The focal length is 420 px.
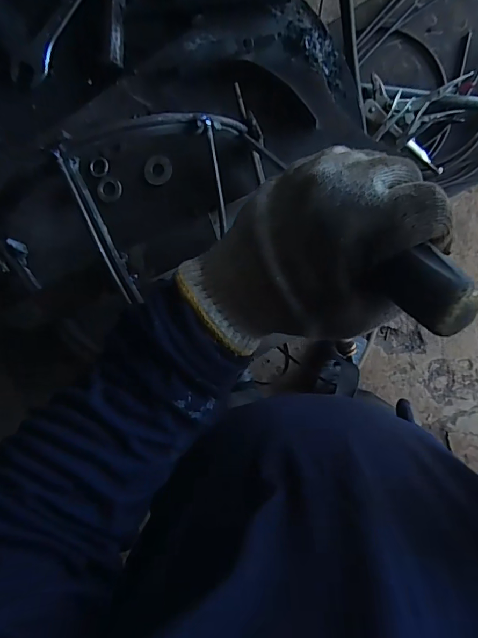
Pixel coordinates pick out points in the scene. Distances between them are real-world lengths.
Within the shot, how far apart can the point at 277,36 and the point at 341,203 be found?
0.912 ft

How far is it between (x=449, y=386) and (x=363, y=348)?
269 mm

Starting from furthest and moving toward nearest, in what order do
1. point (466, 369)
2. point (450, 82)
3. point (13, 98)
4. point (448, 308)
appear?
point (466, 369)
point (450, 82)
point (13, 98)
point (448, 308)

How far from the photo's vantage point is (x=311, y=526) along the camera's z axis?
21.1 cm

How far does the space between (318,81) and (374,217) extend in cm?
26.2

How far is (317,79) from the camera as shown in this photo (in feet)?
1.306

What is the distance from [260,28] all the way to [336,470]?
0.381m

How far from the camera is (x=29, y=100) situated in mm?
449

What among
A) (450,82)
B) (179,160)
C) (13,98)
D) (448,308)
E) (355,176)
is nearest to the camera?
(448,308)

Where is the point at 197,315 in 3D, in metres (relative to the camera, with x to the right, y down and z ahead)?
(-0.023, -0.001, 0.236)

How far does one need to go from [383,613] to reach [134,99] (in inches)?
17.39

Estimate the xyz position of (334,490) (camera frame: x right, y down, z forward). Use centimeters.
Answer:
(5.4, 9.7, 23.3)

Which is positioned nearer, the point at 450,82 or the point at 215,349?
the point at 215,349

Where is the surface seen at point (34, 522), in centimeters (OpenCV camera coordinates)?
(-11.0, 10.9, 22.0)

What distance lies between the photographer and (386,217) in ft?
0.643

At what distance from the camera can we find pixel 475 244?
1.186 m

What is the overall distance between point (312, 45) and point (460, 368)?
104.6cm

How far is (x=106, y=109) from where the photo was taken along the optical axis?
1.379 feet

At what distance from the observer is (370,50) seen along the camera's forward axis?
2.258 feet

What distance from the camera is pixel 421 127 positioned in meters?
0.653

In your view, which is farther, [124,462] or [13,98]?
[13,98]

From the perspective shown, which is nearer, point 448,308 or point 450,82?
point 448,308

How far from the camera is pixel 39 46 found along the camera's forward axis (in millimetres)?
441
